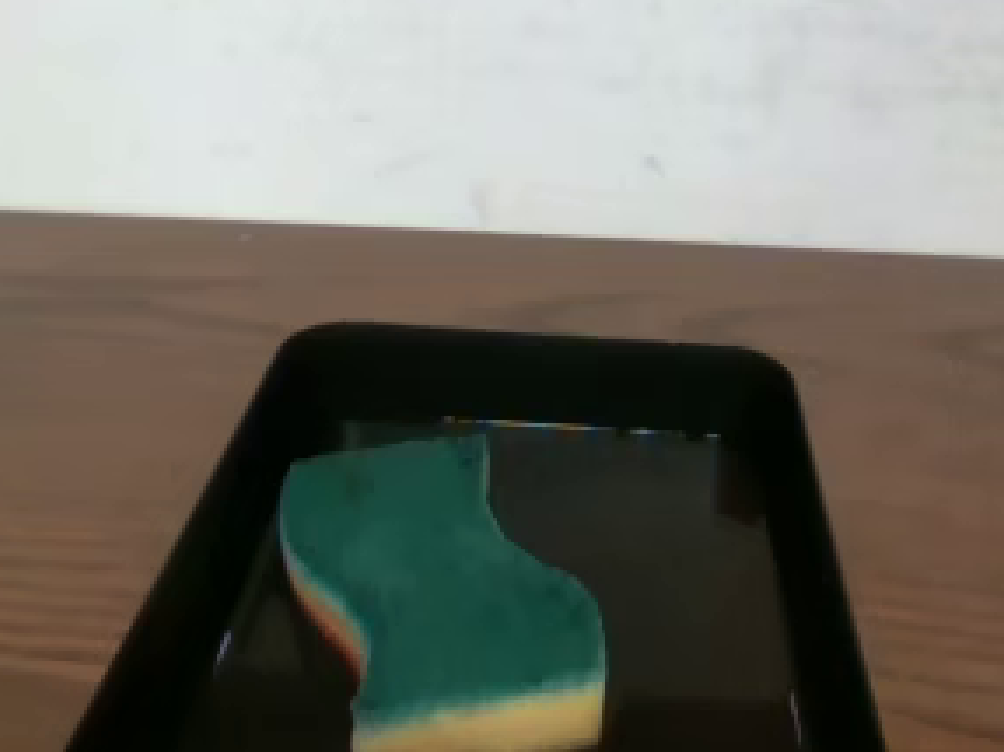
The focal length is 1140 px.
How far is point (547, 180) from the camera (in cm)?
59.9
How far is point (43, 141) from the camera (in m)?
0.61
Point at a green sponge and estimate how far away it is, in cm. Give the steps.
Location: (467, 627)
Endpoints: (321, 629), (571, 577)
Size in pixels = sqrt((571 - 321)**2 + (629 - 577)**2) = 255 px
Actual size ~ 7.3 cm
Depth = focal length * actual size / size in pixels = 1140 * 7.3 / 255 = 32.6 cm
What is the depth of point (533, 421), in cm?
44.2
